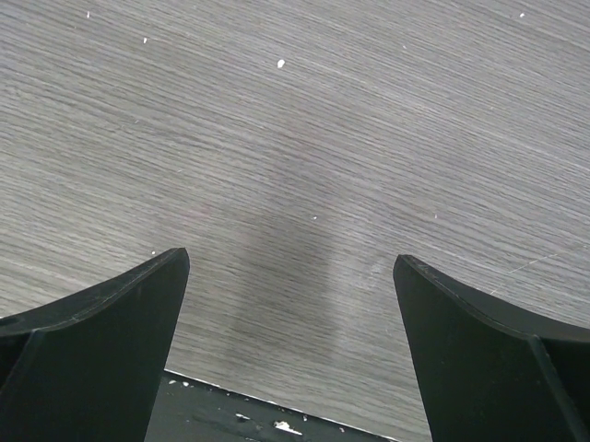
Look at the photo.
The surface at (103, 79) and the surface at (460, 236) are 231 millimetres apart.
The surface at (53, 321) sits 76 millimetres from the camera.
The camera sees the surface at (103, 79) at a depth of 205 millimetres.
The estimated depth of the surface at (567, 225) from the camera is 234 millimetres.
Taking depth into account, the surface at (567, 225) and the surface at (289, 250) are 184 millimetres apart.
Along the camera's viewing axis, the surface at (460, 236) is 223 millimetres out.
Along the camera's viewing axis, the surface at (289, 250) is 209 millimetres out.
